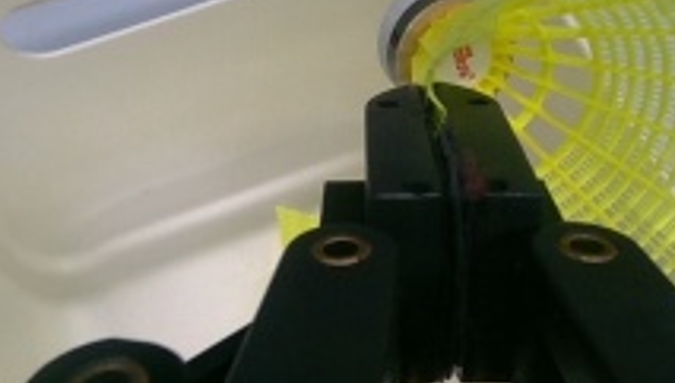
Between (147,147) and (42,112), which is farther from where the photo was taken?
(147,147)

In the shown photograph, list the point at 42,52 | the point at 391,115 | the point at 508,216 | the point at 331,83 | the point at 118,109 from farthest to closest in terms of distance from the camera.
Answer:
the point at 331,83 → the point at 118,109 → the point at 42,52 → the point at 391,115 → the point at 508,216

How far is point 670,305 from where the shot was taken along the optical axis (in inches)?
2.65

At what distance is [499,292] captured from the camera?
89 mm

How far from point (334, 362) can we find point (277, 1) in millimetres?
188

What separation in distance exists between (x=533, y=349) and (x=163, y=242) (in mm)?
226

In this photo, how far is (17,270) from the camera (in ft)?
0.88

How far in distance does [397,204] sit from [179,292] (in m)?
0.21

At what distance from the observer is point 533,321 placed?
81 millimetres

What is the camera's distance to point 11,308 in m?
0.26

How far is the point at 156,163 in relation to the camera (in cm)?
28.6

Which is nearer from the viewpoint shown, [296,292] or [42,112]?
[296,292]

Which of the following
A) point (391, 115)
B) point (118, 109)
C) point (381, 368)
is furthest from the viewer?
point (118, 109)

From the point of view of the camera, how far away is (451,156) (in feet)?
0.33

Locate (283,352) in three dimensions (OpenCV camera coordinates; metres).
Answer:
(-0.005, 0.015, 0.065)

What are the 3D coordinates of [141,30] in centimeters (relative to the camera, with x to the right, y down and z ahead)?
(-6.2, -5.2, 22.6)

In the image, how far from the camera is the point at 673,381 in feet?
0.19

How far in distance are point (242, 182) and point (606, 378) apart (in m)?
0.24

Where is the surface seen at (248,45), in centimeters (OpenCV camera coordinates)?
(-3.1, -5.2, 24.8)

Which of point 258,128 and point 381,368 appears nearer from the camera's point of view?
point 381,368

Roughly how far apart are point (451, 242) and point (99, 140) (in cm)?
20.3

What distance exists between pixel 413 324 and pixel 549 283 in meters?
0.02

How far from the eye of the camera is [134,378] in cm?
6.4
